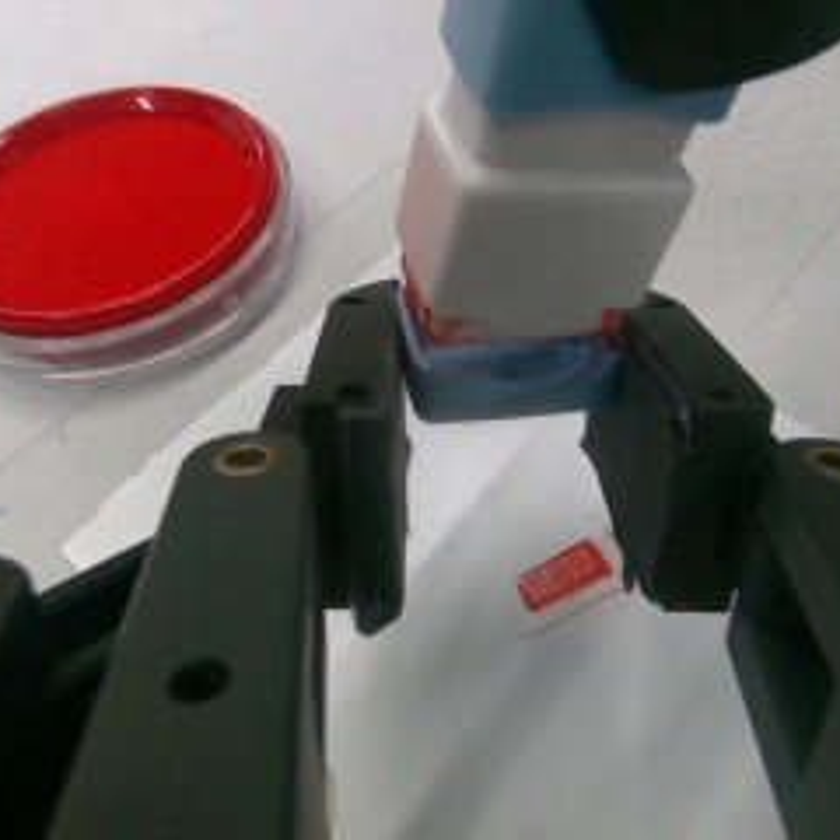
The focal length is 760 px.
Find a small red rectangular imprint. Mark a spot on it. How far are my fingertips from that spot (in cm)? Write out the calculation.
Where the fingertips would meet: at (481, 387), depth ~ 10.8 cm
Small red rectangular imprint: at (575, 568), depth ~ 12.6 cm
Forward = object depth - fingertip depth = 12.6 - 10.8 = 1.8 cm
Right of the fingertips ~ 1.6 cm
Down from the fingertips ~ 2.9 cm
Straight-line distance = sqrt(forward**2 + right**2 + down**2) = sqrt(1.8**2 + 1.6**2 + 2.9**2) = 3.8 cm
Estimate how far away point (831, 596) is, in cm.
6.1
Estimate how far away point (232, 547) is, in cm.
6.3
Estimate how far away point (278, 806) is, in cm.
4.3
